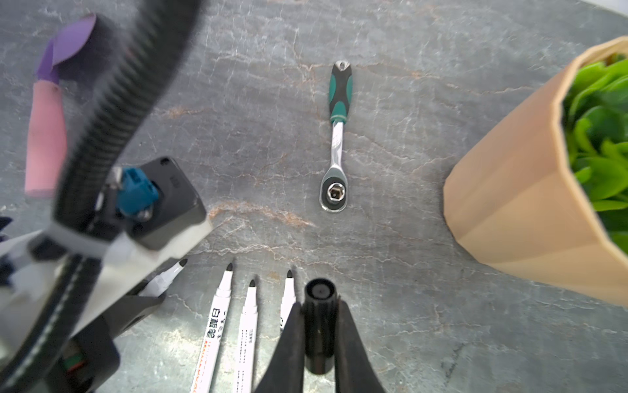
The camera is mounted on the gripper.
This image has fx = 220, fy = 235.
How much larger is the depth of the green-handled ratchet wrench at pixel (338, 135) than that of the ribbed black pen cap at pixel (320, 320)? -> 5.6 inches
How much larger is the depth of the spot at (303, 110) than that of the spot at (210, 332)? -> 2.4 inches
How much larger is the depth of the spot at (277, 114) than that of the spot at (559, 109)? -> 5.0 inches
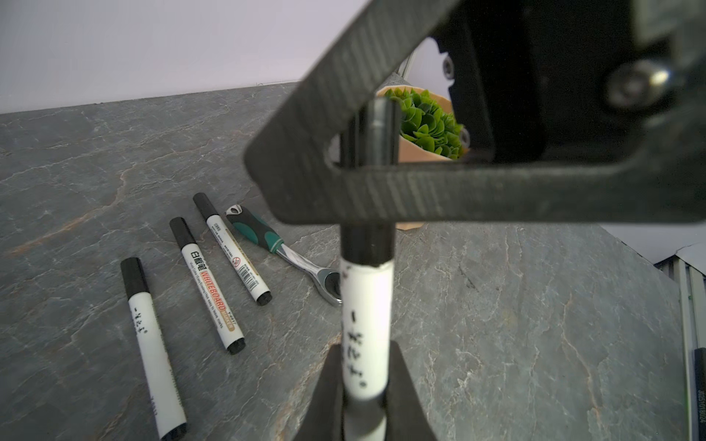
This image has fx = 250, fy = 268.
How much larger is the depth of the spot at (241, 116) than that of the spot at (218, 420)? -> 8.3 inches
How much larger is the depth of the spot at (222, 36) than that of the spot at (586, 409)? -> 5.7 inches
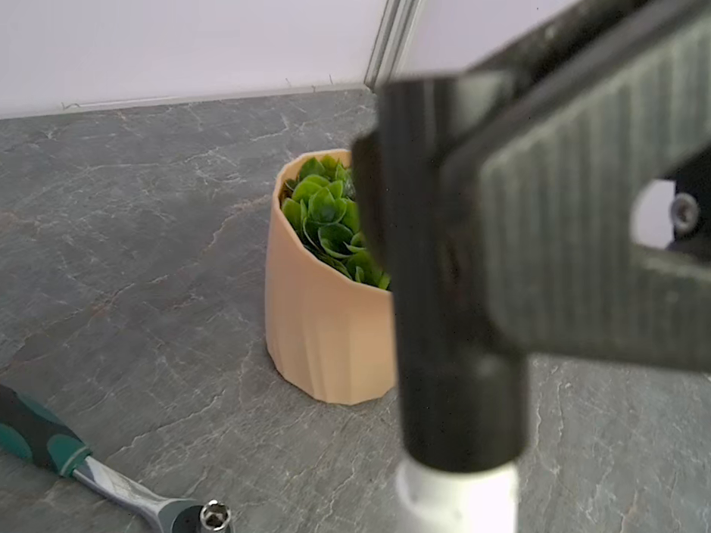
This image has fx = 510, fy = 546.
How much larger is the depth of the spot at (375, 48) than that of the green plant at pixel (328, 332)? -> 19.4 inches
